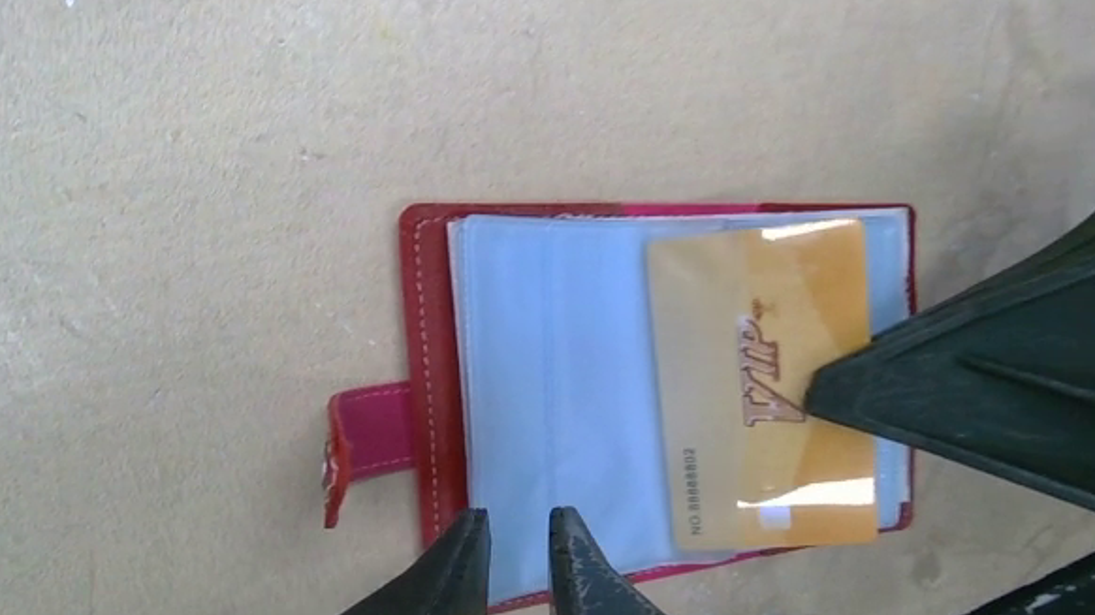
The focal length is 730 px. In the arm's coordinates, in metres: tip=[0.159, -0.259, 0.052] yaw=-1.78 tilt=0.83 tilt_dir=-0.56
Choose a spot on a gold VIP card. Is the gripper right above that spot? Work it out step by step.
Gold VIP card: pixel (757, 305)
Spot straight below the gripper: (472, 492)
Error right in the picture ≈ 0.071 m
Error up in the picture ≈ 0.047 m
Picture right, in the arm's axes = (cos(yaw), sin(yaw)) = (cos(-1.78), sin(-1.78)) = (-0.208, -0.978)
Picture up, in the arm's axes = (-sin(yaw), cos(yaw)) = (0.978, -0.208)
Move = error right × picture right + error up × picture up = 0.071 × (-0.208, -0.978) + 0.047 × (0.978, -0.208) = (0.031, -0.079) m
Target = tip + move = (0.159, -0.259) + (0.031, -0.079) = (0.190, -0.338) m
Distance to move = √(0.031² + (-0.079)²) = 0.085 m
Lined up (within 0.02 m)? 0.085 ≥ 0.02, so no
